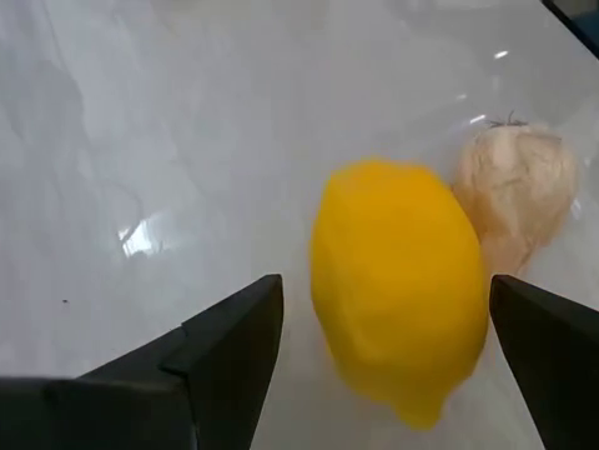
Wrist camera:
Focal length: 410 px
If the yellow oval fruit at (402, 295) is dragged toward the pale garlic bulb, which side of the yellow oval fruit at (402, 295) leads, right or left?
Right
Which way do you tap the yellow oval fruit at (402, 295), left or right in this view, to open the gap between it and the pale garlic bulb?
Left
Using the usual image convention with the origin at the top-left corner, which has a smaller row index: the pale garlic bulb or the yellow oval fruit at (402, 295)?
The pale garlic bulb
